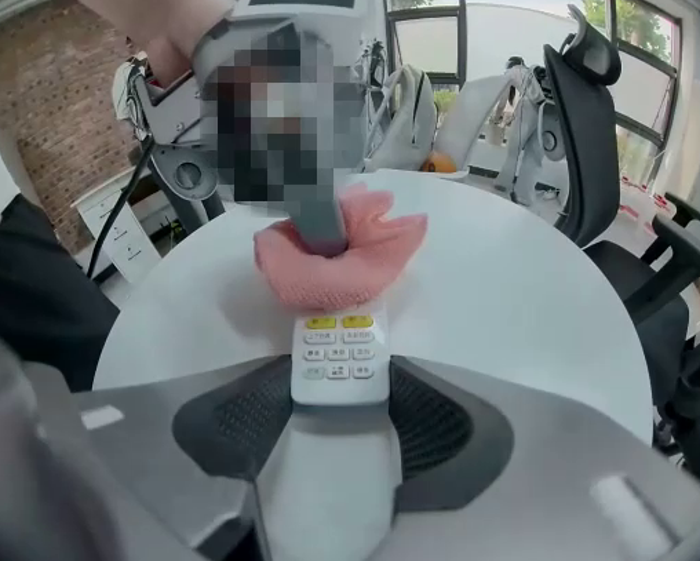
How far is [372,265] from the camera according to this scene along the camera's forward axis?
12.3cm

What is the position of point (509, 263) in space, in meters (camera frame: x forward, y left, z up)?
(0.163, -0.144, 0.012)

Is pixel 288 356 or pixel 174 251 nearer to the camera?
pixel 288 356

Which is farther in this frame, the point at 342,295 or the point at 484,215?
the point at 484,215

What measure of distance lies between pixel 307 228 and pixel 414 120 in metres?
0.68

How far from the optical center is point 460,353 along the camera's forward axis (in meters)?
0.12

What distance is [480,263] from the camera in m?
0.17

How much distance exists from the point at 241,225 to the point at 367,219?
19.6 centimetres

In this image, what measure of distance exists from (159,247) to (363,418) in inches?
91.03

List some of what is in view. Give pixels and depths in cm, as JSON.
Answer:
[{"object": "pink cloth", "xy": [350, 255], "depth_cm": 12.7}, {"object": "white remote control", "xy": [341, 353], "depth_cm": 10.1}]

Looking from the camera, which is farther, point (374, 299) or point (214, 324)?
point (214, 324)

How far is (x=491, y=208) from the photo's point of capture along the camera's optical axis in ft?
0.73

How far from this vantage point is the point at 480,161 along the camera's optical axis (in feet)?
6.62

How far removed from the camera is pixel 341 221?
11.5cm

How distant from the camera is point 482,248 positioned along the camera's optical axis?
0.18 m

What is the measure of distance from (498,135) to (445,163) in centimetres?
221.4

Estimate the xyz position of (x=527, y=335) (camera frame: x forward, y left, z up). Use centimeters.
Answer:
(11.9, -12.2, -4.1)

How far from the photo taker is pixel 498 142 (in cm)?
182.5
